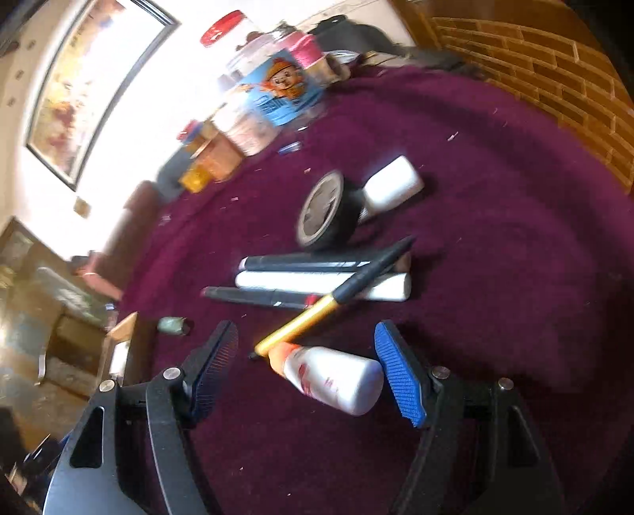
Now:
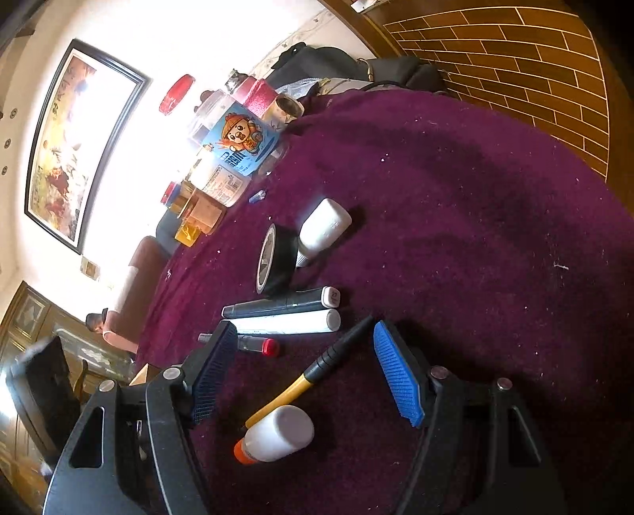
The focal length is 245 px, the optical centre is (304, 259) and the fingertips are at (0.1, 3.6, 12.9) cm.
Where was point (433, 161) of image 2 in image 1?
[512, 151]
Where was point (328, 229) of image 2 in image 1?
[402, 188]
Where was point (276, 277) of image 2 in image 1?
[331, 229]
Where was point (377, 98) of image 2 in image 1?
[442, 79]
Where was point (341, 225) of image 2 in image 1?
[416, 187]
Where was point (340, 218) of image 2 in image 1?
[417, 180]
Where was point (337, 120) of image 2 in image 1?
[399, 89]
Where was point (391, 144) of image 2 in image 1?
[463, 123]
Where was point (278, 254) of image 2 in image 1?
[343, 203]
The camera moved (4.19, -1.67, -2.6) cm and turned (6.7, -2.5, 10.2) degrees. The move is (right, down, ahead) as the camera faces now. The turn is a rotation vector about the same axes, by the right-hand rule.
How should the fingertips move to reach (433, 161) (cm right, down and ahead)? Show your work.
In image 1: (512, 151)
Lens distortion: too large to triangulate
Depth by eye ≈ 13.2 cm
Right of the camera ≈ 8.3 cm
Down from the camera ≈ -6.3 cm
From the fingertips = (right, down, depth) − fingertips = (8.3, -6.3, 13.2) − (0.1, 3.6, 12.9) = (8.2, -9.9, 0.3) cm
Between the fingers? no
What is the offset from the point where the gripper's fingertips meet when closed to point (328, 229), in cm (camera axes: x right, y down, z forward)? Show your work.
In image 1: (402, 188)
Lens distortion: too large to triangulate
Depth by eye ≈ 16.4 cm
Right of the camera = (x − centre x) × depth / focal length = (328 − 304) × 16.4 / 245 = 1.6 cm
Down from the camera = (y − centre y) × depth / focal length = (229 − 259) × 16.4 / 245 = -2.0 cm
From the fingertips = (right, down, depth) − fingertips = (1.6, -2.0, 16.4) − (0.1, 3.6, 12.9) = (1.5, -5.6, 3.5) cm
Between the fingers? no
